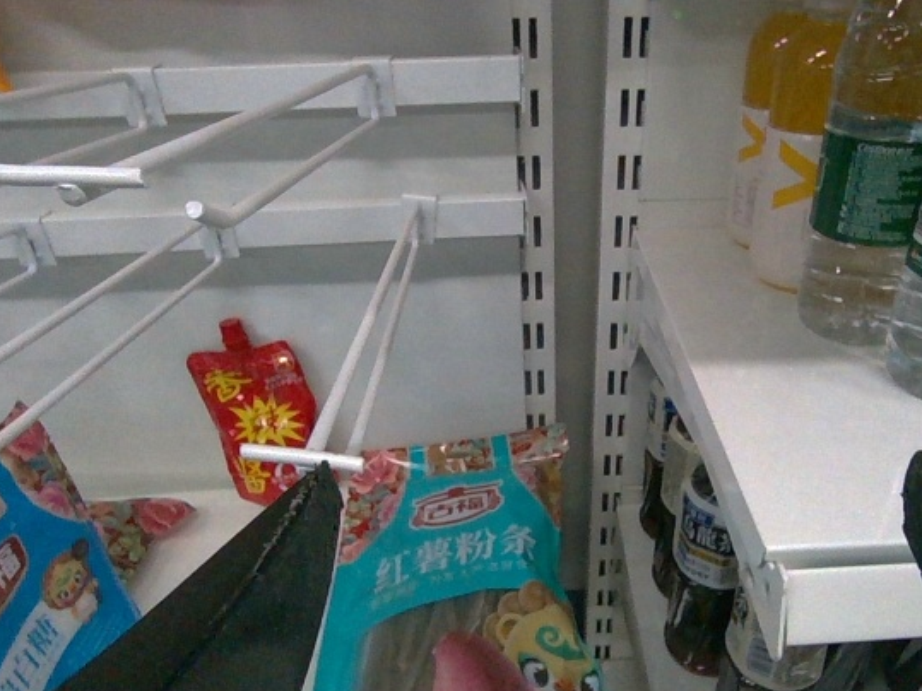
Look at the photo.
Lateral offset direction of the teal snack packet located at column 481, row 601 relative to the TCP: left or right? left
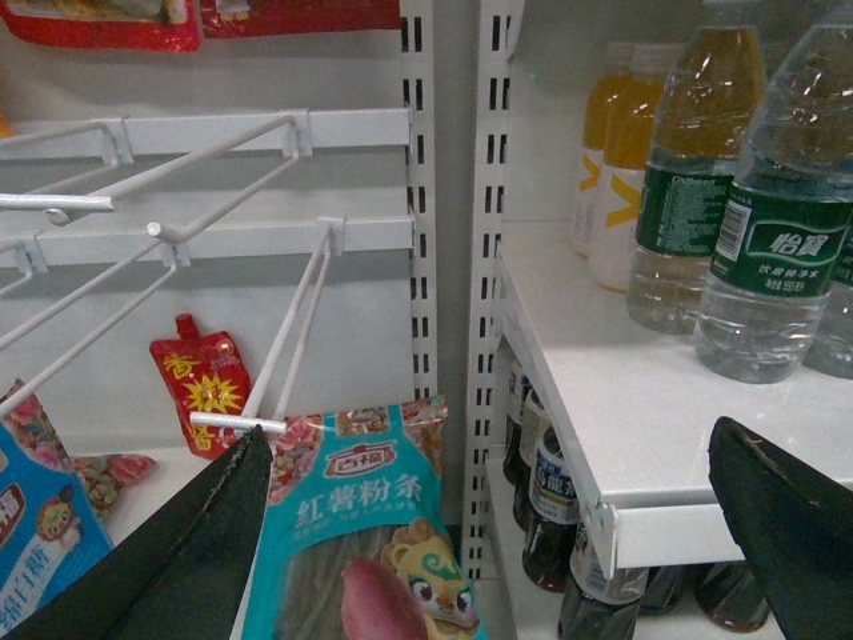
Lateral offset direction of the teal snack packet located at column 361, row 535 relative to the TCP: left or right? left
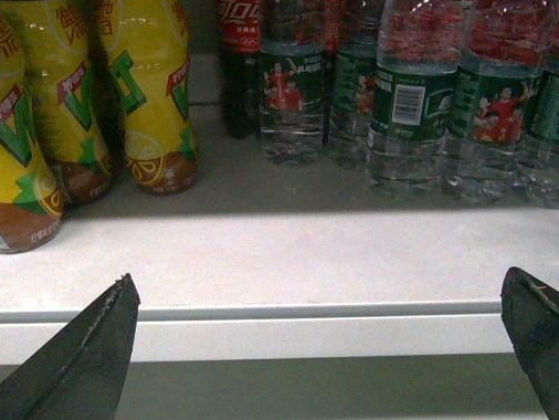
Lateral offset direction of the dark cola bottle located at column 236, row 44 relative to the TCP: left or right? left
